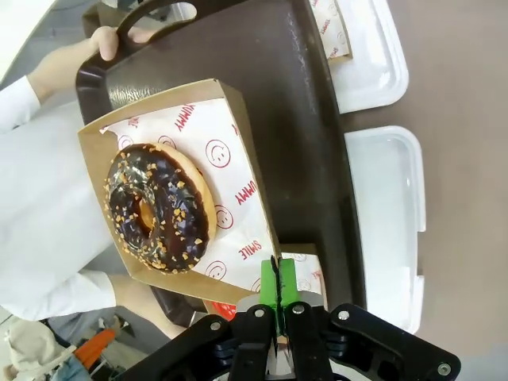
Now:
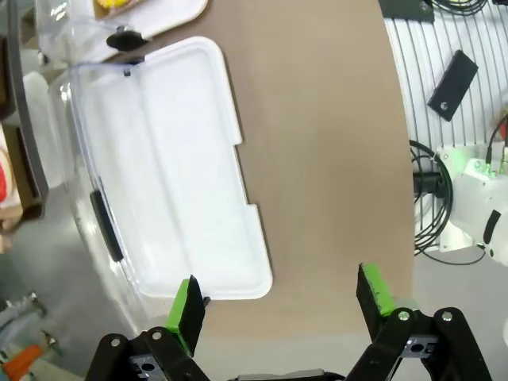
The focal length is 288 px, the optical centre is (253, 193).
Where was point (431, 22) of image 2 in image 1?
out of view
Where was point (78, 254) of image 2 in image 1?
hidden
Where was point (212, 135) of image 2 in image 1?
[397, 219]
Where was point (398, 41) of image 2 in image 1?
out of view
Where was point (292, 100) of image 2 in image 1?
[469, 193]
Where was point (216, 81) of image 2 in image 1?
[410, 172]
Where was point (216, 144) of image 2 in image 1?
[400, 227]
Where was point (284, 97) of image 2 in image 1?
[464, 190]
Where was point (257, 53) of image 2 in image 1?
[448, 147]
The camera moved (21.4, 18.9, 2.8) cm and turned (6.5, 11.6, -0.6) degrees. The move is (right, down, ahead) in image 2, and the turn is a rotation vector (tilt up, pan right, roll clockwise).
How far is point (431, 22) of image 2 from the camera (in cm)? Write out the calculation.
Match in image 1: out of view, so can't triangulate
Depth ≈ 43.5 cm
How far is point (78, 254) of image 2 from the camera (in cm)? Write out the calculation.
Match in image 1: hidden, so can't triangulate
Depth ≈ 186.1 cm
